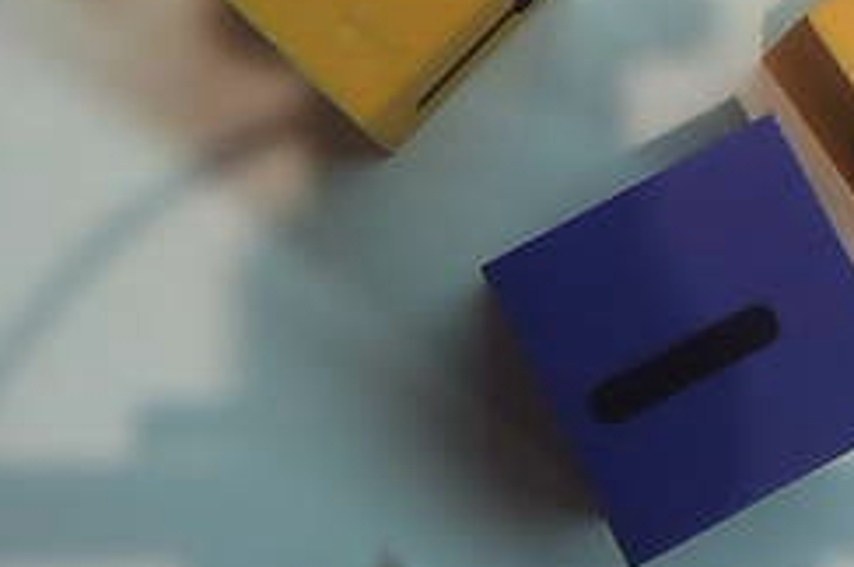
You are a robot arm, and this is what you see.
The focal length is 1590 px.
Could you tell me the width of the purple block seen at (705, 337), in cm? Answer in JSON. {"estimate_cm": 5}
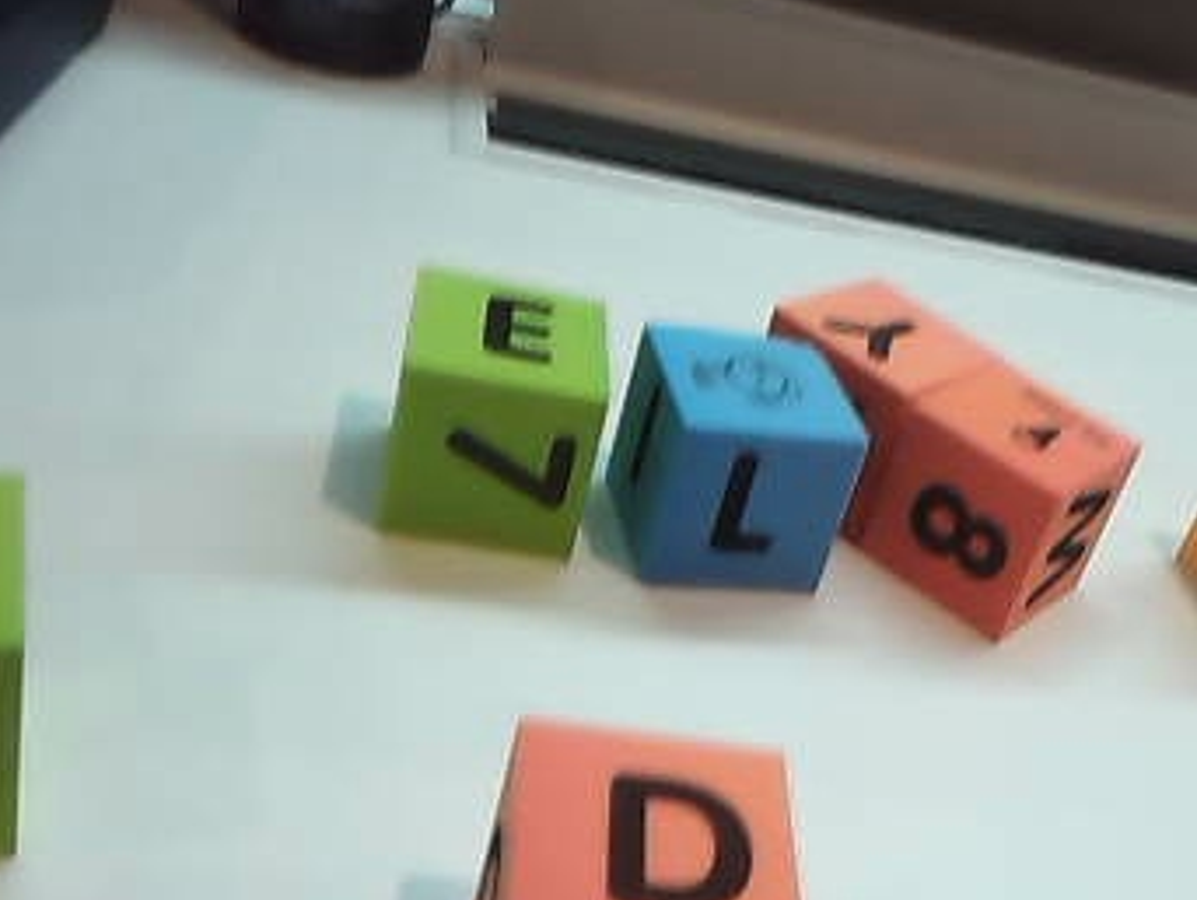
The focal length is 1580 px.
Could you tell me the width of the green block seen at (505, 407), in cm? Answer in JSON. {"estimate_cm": 5}
